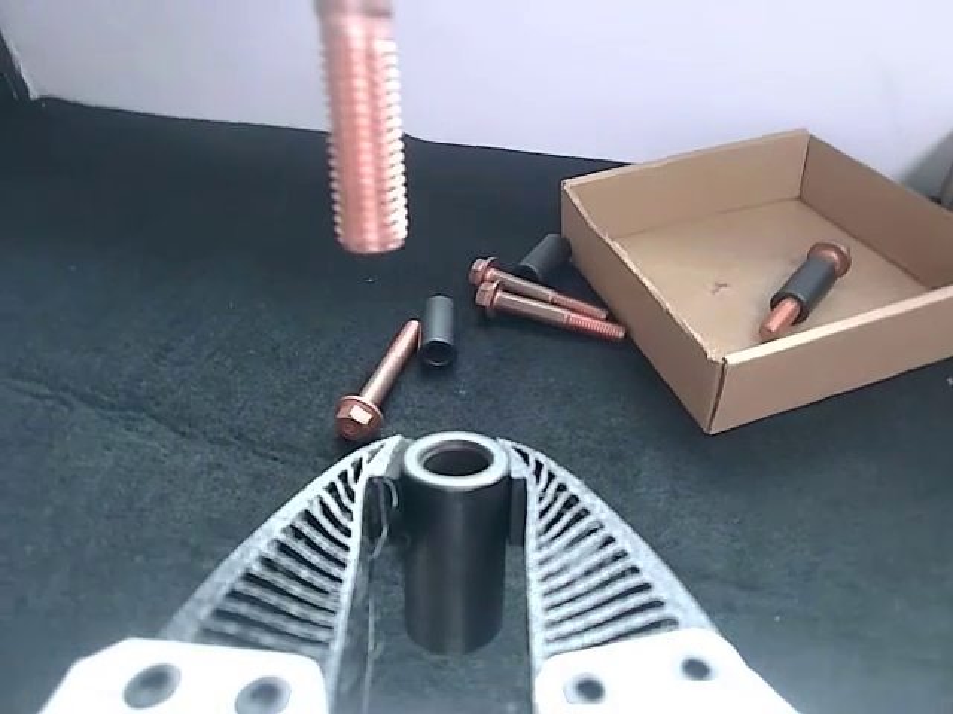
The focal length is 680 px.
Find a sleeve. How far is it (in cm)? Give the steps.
Location: (454, 558)
Edge pixels: (454, 432), (454, 653)
Size in the image = 653 − 432 = 221 px
Actual size ≈ 4.2 cm
Distance from the camera = focal length × actual size / size in the image = 680 × 4.2 / 221 = 12.9 cm
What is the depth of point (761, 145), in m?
0.379
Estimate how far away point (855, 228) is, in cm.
35.7
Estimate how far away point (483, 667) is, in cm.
21.8
